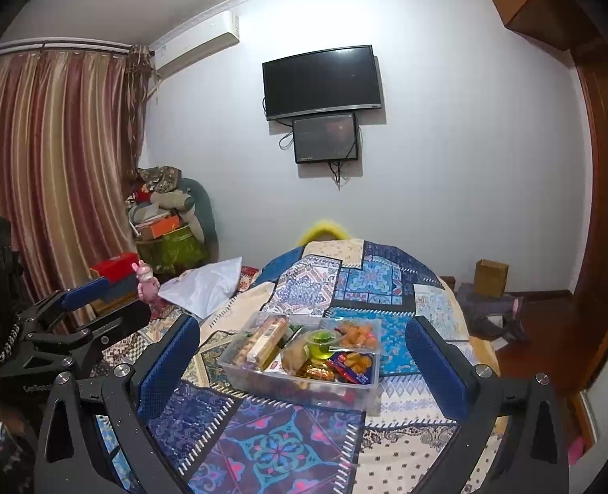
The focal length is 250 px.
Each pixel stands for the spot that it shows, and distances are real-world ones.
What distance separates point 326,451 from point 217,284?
0.946 metres

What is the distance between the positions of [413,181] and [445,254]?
0.524m

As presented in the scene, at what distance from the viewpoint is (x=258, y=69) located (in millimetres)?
1395

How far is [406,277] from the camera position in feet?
2.311

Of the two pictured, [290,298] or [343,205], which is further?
[343,205]

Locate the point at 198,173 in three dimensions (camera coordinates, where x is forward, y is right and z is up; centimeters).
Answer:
(180.4, -85.0, 59.7)

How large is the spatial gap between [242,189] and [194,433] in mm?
1651

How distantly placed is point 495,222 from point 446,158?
0.534 meters

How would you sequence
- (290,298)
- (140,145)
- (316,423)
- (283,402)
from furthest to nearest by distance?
(140,145) > (290,298) > (283,402) > (316,423)

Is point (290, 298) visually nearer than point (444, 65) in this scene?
Yes

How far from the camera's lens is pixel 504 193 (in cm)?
115.7

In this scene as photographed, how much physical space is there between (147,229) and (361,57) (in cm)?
177.1

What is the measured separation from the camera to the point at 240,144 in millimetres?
1625

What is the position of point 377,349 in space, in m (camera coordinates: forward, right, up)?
(0.335, 0.110, -0.153)

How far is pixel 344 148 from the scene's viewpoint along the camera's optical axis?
1.351 meters

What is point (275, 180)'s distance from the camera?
64.47 inches

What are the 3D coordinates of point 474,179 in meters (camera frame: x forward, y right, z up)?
(1.212, 1.053, 0.420)

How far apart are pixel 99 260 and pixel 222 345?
164.1cm

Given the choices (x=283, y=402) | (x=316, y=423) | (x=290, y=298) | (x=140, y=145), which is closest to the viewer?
(x=316, y=423)

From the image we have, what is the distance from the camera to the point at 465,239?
1353 millimetres

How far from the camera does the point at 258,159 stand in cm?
162.2

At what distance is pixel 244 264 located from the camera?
1.939m

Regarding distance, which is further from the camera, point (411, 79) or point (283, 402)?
point (411, 79)
